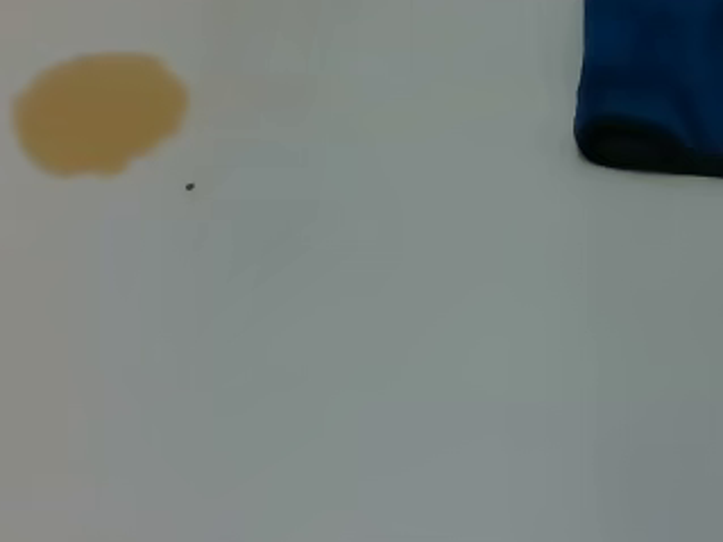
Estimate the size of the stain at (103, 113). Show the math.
Real size ≈ 7.6 cm
Edges: (14, 118), (186, 109)
Size in pixels = √((186 − 14)² + (118 − 109)²) = 172 px
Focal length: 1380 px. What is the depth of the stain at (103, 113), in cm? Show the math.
Depth = focal length × real size / size in pixels = 1380 × 7.6 / 172 = 61.0 cm
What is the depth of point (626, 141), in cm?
59.7
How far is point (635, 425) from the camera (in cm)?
53.8
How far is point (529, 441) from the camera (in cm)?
53.5
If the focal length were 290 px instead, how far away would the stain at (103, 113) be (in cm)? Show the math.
Depth = focal length × real size / size in pixels = 290 × 7.6 / 172 = 12.8 cm
